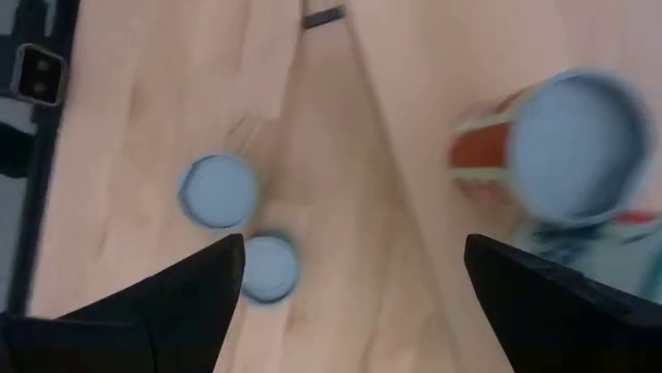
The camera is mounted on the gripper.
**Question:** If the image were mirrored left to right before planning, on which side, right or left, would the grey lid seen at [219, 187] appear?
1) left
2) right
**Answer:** 2

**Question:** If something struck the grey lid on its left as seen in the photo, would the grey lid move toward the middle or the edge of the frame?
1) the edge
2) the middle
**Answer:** 2

